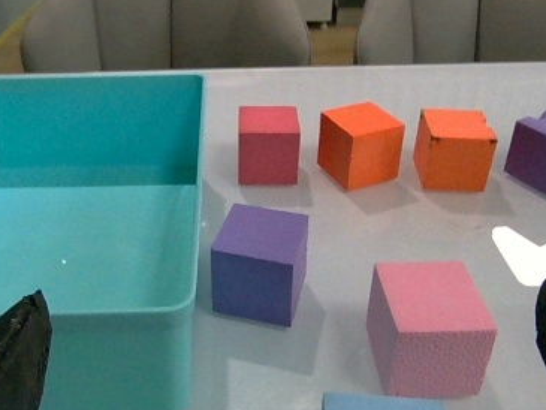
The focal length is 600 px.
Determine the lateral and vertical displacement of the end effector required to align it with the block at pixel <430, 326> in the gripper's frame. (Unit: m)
0.112 to the right / 0.187 down
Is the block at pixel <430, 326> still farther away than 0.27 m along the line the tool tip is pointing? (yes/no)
No.
